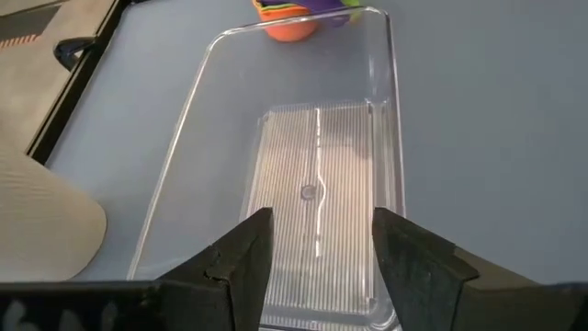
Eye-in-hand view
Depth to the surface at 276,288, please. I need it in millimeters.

It's about 244 mm away.

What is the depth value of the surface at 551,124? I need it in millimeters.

Depth: 250 mm.

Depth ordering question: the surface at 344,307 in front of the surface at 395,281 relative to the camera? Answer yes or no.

No

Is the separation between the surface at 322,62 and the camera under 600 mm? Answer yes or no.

Yes

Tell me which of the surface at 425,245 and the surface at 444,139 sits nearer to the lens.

It's the surface at 425,245.

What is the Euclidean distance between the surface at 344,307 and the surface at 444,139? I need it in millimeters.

approx 170 mm

